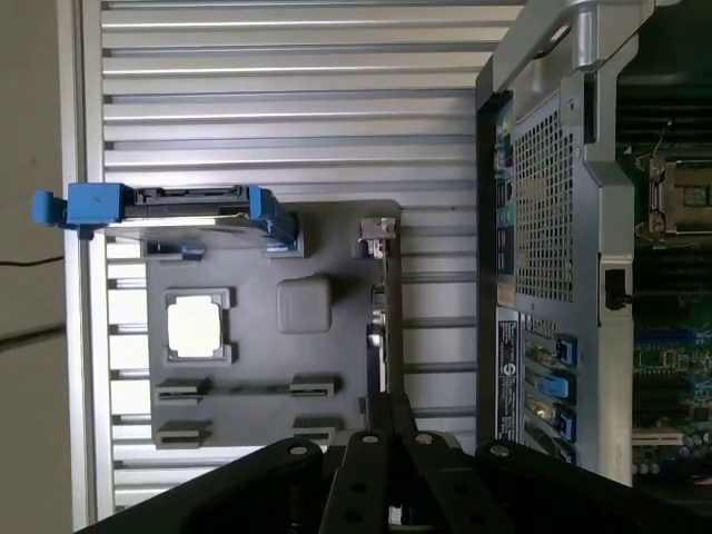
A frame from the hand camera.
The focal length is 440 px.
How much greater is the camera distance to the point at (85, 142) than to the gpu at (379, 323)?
About 7.5 cm
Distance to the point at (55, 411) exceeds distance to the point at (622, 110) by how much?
About 83.5 cm
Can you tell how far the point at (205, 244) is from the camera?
About 33.2 cm
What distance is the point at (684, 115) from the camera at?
About 35.7 cm
